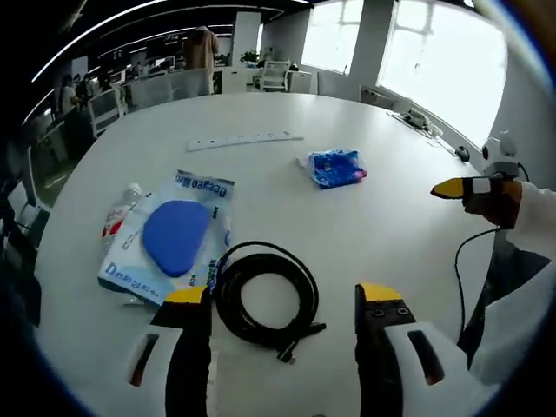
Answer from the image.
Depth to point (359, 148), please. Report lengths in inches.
Seen from the camera, point (359, 148) lies at a depth of 18.7 in.
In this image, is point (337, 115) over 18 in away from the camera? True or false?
true
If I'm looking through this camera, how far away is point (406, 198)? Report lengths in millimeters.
Along the camera's viewing axis, point (406, 198) is 343 mm out.
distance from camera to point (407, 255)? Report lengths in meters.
The estimated depth of point (407, 255) from the camera is 0.236 m.
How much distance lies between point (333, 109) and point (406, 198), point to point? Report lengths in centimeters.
The estimated distance from point (406, 198) to point (333, 109) is 60.2 cm.
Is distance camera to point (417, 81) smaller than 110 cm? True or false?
false
